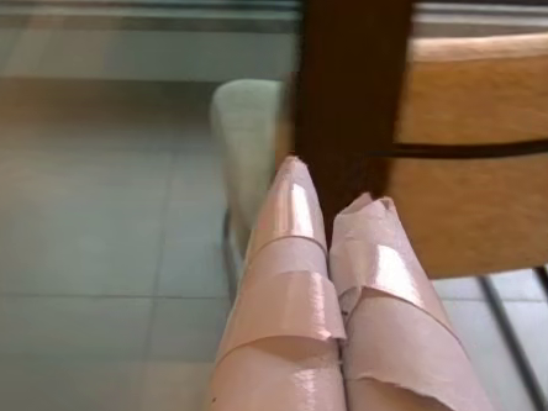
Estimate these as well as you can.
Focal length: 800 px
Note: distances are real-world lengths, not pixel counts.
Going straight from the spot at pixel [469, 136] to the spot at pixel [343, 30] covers 493 millimetres.
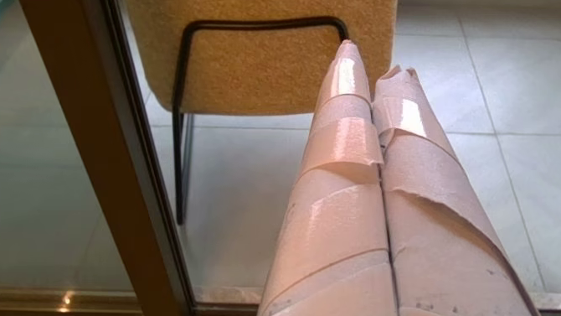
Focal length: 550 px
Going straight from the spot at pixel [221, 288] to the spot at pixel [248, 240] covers 153 millimetres.
